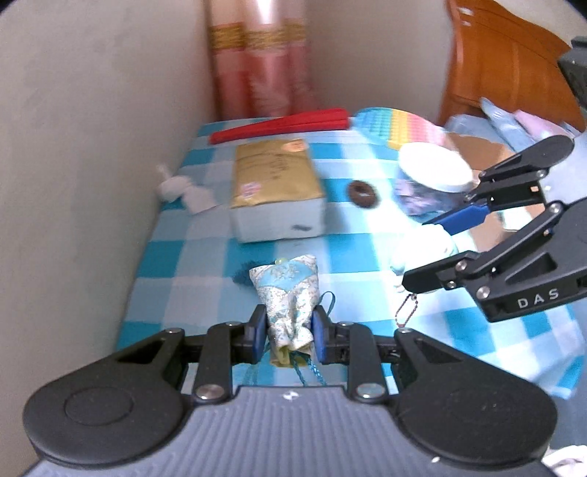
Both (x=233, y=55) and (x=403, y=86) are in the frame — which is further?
(x=403, y=86)

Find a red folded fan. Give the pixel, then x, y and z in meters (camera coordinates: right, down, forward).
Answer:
[279,124], at (-0.023, -0.236, 0.493)

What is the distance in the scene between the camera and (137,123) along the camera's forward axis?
27.9cm

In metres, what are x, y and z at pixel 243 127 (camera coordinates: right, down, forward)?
(-0.094, -0.232, 0.492)

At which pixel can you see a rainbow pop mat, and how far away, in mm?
[400,124], 514 mm

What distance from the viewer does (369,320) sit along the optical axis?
24.4cm

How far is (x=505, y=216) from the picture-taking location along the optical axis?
0.283 metres

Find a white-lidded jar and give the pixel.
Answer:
(433,176)

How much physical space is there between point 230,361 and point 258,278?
90 mm

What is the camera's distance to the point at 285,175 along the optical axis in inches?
11.51

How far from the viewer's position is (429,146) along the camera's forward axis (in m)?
0.328

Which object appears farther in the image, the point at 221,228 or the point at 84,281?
the point at 221,228

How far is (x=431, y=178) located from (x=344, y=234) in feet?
0.409

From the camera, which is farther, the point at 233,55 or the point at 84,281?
the point at 233,55

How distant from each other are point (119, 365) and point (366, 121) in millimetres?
582

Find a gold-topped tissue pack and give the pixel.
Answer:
[277, 191]

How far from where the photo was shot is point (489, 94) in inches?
33.55

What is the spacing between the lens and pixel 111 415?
0.141ft

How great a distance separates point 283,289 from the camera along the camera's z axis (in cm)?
14.7

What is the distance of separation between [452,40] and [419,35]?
16.7 centimetres

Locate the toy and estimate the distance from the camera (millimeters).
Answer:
(422,253), 157 millimeters

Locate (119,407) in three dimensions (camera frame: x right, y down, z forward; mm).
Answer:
(-40, 37, 46)

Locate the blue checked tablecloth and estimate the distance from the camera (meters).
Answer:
(205, 264), 0.293 meters
